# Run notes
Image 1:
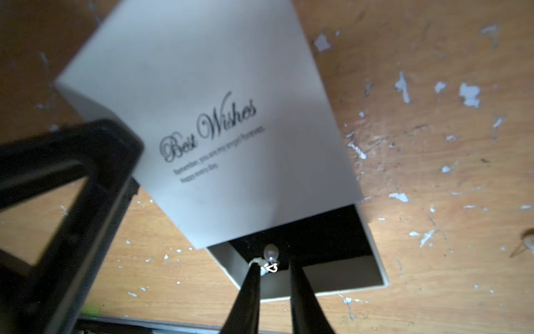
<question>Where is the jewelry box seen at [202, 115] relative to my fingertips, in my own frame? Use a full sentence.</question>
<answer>Seen from the gripper's frame, the fingertips reach the jewelry box seen at [202, 115] by moving 1.0 inches to the left, 2.9 inches up and 0.1 inches back.</answer>
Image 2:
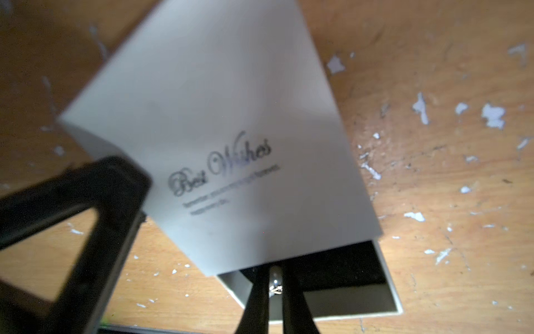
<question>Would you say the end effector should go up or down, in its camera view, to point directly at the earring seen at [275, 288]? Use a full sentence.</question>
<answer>In image space, the end effector points at the earring seen at [275, 288] after moving down.</answer>
